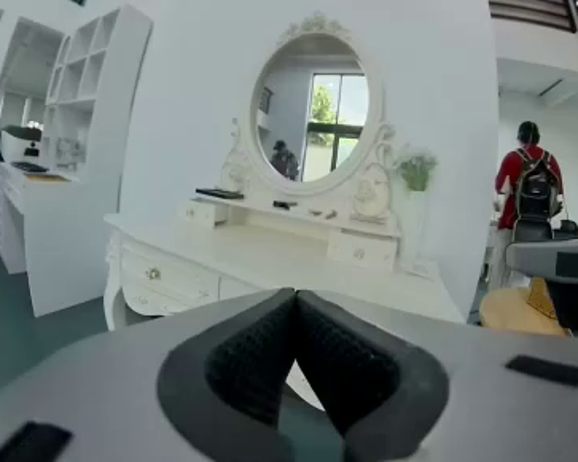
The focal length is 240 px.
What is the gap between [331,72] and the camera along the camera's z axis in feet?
2.443

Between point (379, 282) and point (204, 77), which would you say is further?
point (204, 77)

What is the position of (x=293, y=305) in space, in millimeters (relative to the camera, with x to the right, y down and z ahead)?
(2, 33, 110)

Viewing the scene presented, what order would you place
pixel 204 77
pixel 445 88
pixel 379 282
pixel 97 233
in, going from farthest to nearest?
pixel 97 233
pixel 204 77
pixel 445 88
pixel 379 282

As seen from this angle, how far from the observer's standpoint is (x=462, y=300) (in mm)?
713

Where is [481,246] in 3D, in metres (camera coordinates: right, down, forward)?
(0.613, 0.077, 0.665)

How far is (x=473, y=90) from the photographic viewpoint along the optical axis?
1.884 feet

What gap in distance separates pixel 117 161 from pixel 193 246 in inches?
46.77

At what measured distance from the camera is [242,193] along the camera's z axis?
0.935 meters

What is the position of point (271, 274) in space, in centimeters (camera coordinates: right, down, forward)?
(-3.6, 9.0, 50.2)

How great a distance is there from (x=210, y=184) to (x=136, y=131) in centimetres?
73.6

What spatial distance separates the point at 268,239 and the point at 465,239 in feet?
2.063

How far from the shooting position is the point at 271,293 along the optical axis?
0.111m

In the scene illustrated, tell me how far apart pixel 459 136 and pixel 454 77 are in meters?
0.204

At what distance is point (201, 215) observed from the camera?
2.537 feet

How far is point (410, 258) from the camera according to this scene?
698 millimetres

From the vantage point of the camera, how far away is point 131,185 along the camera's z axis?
132.2 centimetres

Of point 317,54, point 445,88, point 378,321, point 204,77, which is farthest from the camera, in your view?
point 204,77

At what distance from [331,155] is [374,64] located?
352 millimetres

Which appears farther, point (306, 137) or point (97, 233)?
point (97, 233)

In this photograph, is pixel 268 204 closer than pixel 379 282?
No

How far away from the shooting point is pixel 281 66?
0.809 m

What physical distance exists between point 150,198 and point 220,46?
906mm
